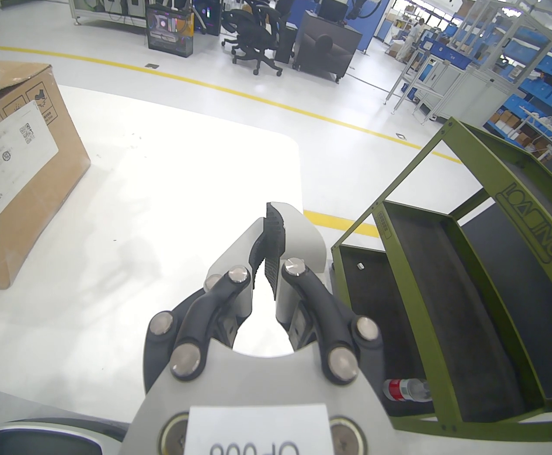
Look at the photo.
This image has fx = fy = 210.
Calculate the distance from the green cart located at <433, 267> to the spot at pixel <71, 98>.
113.1 cm.

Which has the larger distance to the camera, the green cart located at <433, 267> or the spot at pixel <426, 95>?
The spot at pixel <426, 95>.

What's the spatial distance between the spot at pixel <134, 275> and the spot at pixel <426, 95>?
440.0 cm.

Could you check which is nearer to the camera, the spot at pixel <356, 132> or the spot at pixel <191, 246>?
The spot at pixel <191, 246>.

